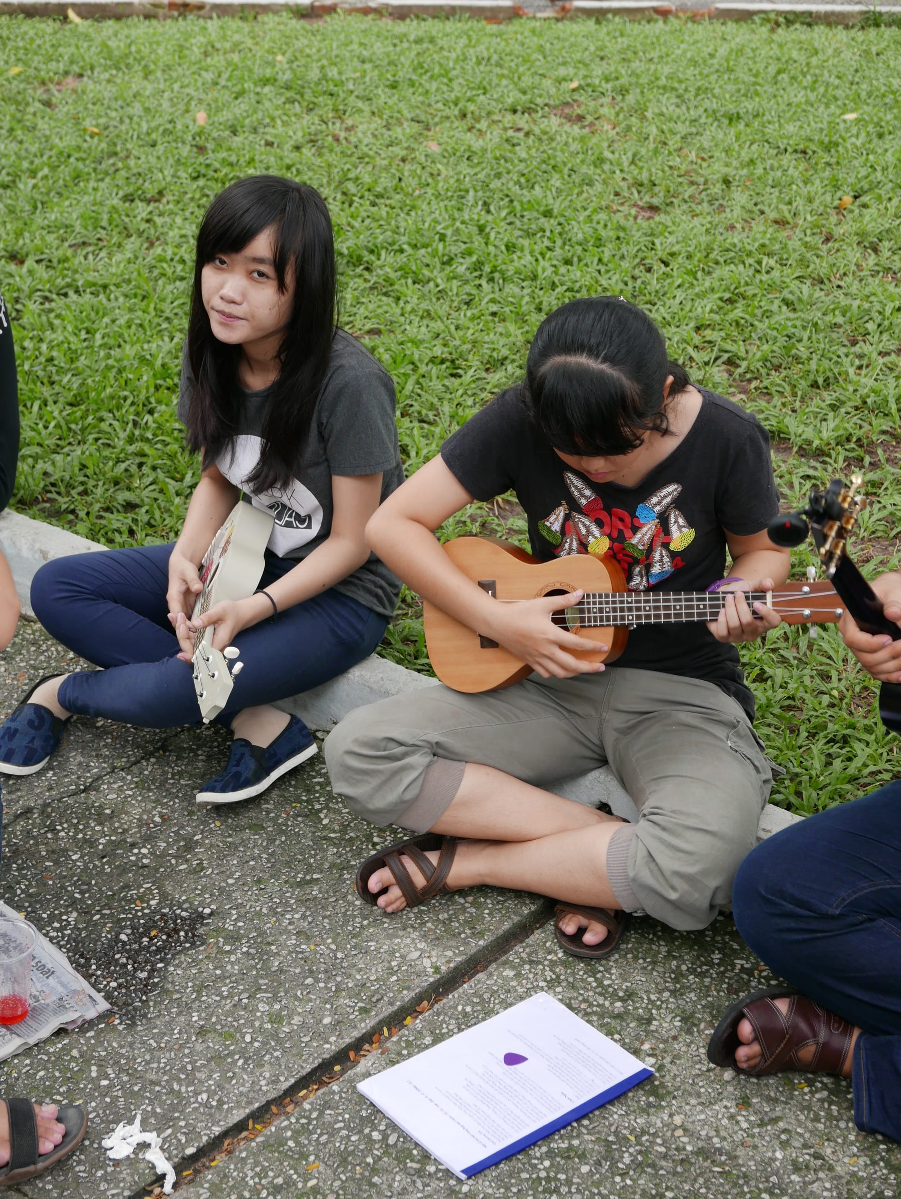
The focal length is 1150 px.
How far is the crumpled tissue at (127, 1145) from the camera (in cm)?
207.8
